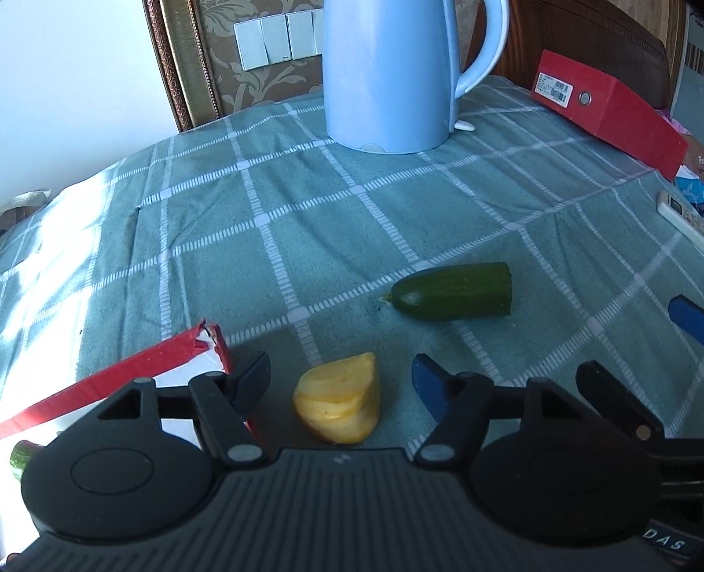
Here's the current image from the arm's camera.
**How much distance separates the camera from the spot at (538, 180)?**
29 centimeters

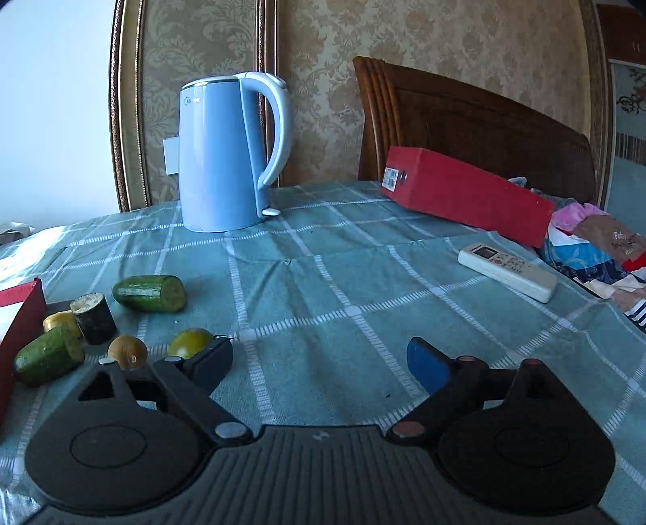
**How much distance separates the camera from the spot at (164, 263)?**
33 centimeters

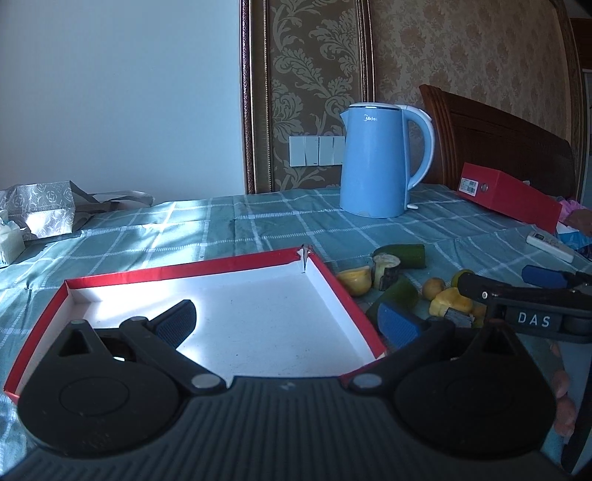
**How much distance separates the camera from the spot at (374, 127)?**
49 centimeters

